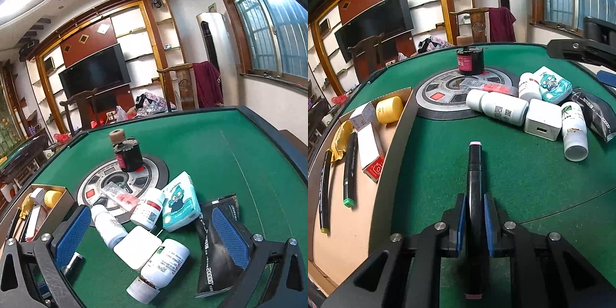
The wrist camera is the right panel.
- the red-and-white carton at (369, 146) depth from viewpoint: 15 cm
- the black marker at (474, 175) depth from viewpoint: 13 cm
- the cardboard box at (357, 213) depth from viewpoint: 13 cm
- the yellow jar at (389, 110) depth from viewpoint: 19 cm
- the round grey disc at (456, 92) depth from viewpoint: 25 cm
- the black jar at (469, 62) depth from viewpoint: 26 cm
